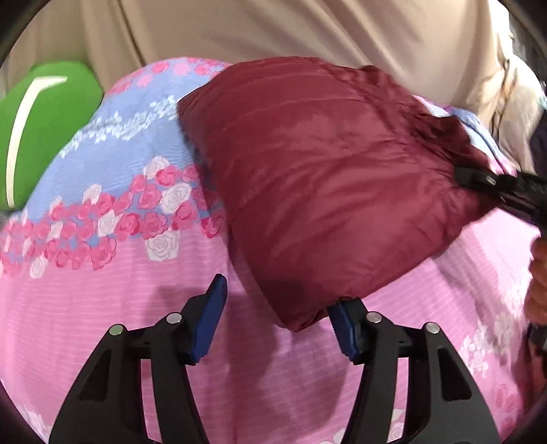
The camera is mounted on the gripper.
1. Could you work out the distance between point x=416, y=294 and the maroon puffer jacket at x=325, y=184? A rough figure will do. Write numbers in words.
One hundred nineteen millimetres
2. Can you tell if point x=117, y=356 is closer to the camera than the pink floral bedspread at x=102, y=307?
Yes
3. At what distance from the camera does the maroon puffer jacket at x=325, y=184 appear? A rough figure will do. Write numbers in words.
One hundred sixteen millimetres
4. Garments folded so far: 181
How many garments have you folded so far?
I have folded 181 garments so far.
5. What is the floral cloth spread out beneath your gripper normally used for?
It is normally used to cover a bed.
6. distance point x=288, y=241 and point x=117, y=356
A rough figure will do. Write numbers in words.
Ninety-four millimetres
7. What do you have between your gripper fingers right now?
I have part of a maroon, puffy piece of fabric between my fingers.
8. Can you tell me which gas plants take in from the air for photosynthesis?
Plants take in carbon dioxide for photosynthesis.
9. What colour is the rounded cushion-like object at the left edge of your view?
It is green with a pale stripe.
